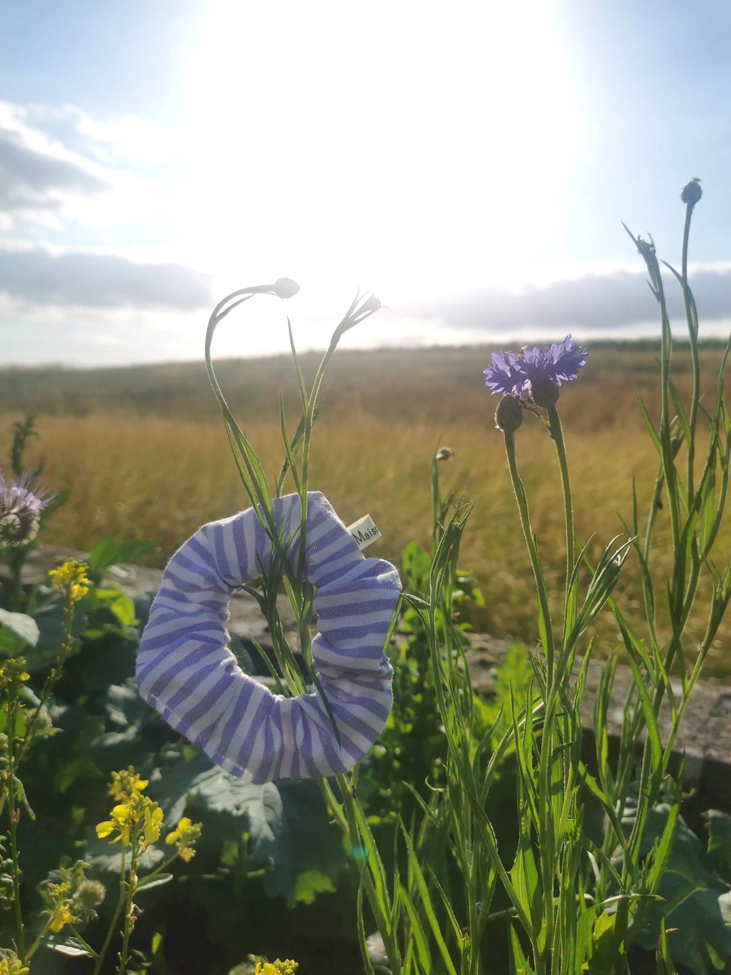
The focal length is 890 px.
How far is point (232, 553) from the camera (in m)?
0.371
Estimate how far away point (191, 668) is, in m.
0.354
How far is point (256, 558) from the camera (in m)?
0.371
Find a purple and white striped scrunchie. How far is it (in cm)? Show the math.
Location: (236, 696)
Opposite edges: (267, 780), (277, 499)
Size in pixels = √((277 - 267)² + (780 - 499)²) = 281 px
Actual size ≈ 11.3 cm
Distance from the camera = focal length · actual size / size in pixels = 890 · 11.3 / 281 = 35.8 cm
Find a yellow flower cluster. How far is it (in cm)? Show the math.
Location: (142, 818)
Opposite edges: (109, 791), (193, 853)
Size in pixels = √((193 - 109)² + (853 - 791)²) = 104 px
Actual size ≈ 4.5 cm
Distance from the camera = focal length · actual size / size in pixels = 890 · 4.5 / 104 = 38.5 cm
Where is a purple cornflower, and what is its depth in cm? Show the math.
Location: (535, 368)
Opposite edges: (485, 379), (586, 354)
Size in pixels = √((586 - 485)² + (379 - 354)²) = 104 px
Actual size ≈ 4.1 cm
Distance from the camera = focal length · actual size / size in pixels = 890 · 4.1 / 104 = 35.1 cm
